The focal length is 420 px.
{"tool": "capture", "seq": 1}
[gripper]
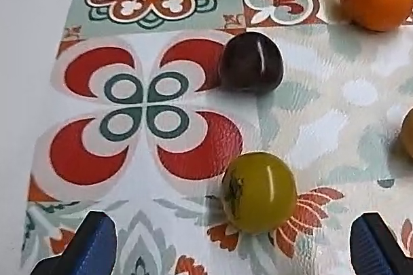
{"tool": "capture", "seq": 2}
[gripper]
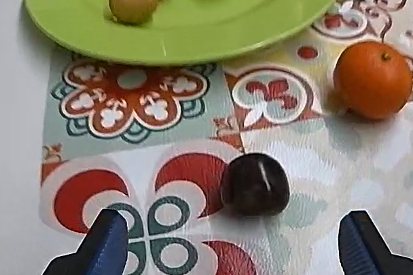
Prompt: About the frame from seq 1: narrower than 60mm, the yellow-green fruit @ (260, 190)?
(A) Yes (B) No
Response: (A)

